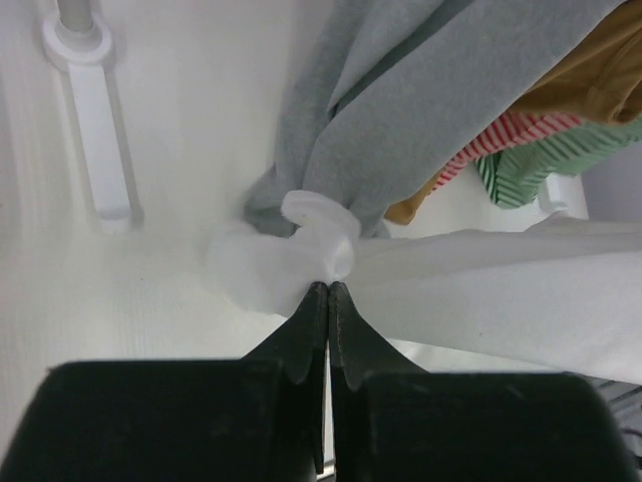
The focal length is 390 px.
What's the depth to the surface at (255, 135)?
I'd say 45 cm.
Compare the depth of the surface at (573, 402) and the white fabric at (483, 301); which is closer to the camera?
The surface at (573, 402) is the nearer one.
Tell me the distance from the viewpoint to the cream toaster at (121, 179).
I don't see a cream toaster.
Can you measure the surface at (2, 234) to the surface at (302, 287)?
Estimated: 32 cm.
